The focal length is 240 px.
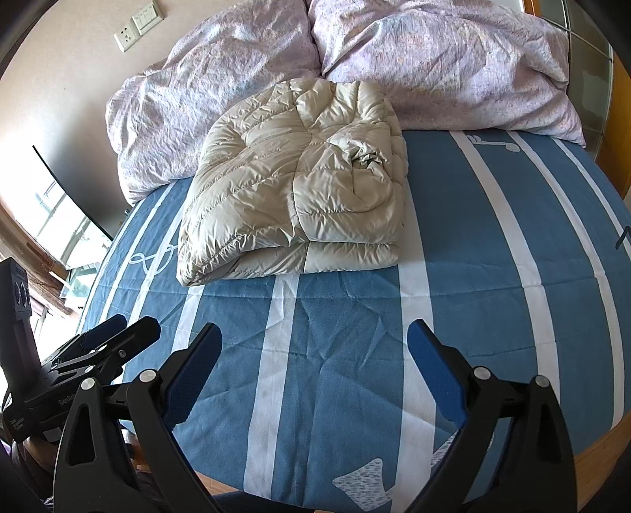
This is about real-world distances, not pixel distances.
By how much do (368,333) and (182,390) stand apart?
6.62 inches

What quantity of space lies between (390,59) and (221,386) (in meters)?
0.52

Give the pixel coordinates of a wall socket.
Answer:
[128, 35]

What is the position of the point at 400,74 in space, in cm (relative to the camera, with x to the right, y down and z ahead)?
(14.5, -30.1, 30.2)

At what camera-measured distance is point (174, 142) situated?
1.499 ft

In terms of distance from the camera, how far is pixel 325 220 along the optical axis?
19.4 cm

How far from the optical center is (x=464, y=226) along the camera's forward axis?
23.4cm

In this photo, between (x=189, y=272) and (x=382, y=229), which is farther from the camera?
(x=189, y=272)

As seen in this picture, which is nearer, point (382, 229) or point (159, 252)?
point (382, 229)

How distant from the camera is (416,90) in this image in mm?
314

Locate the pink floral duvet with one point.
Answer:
(434, 59)

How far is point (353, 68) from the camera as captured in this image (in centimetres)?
33.2

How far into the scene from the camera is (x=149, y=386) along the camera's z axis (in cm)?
5.6

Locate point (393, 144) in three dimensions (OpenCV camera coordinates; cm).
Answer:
(8.7, -12.1, 23.4)

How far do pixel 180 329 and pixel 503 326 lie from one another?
1.161 feet

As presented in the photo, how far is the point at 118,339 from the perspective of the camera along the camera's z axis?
0.11 meters

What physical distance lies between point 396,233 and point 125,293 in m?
0.45

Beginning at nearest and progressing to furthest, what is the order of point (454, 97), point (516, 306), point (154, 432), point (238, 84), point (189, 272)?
point (154, 432) → point (516, 306) → point (189, 272) → point (454, 97) → point (238, 84)

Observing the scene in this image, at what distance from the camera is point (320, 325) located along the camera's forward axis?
0.724 feet

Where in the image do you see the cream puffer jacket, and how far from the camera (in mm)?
[299,189], 205 mm
